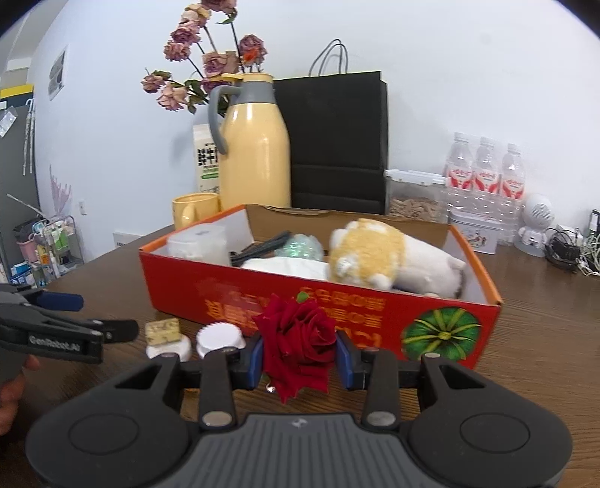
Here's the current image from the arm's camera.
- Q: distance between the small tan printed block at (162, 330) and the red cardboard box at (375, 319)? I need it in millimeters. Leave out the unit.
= 176
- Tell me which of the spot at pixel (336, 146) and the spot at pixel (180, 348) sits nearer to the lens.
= spot at pixel (180, 348)
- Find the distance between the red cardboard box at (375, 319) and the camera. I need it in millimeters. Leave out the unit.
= 192
